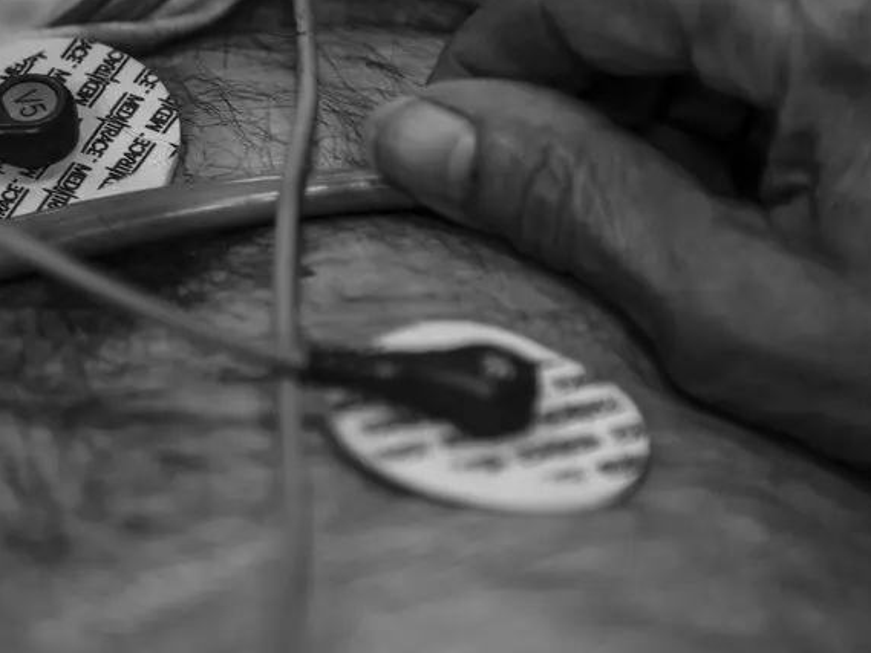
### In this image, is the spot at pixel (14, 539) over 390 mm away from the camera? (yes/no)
No

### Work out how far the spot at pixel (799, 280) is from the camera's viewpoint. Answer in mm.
Approximately 299 mm

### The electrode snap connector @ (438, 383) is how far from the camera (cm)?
Approximately 28.2 cm

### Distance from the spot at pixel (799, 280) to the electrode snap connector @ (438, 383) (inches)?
Approximately 2.5 in

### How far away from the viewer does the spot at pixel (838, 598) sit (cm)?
Approximately 29.1 cm

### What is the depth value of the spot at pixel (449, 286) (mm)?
Approximately 330 mm

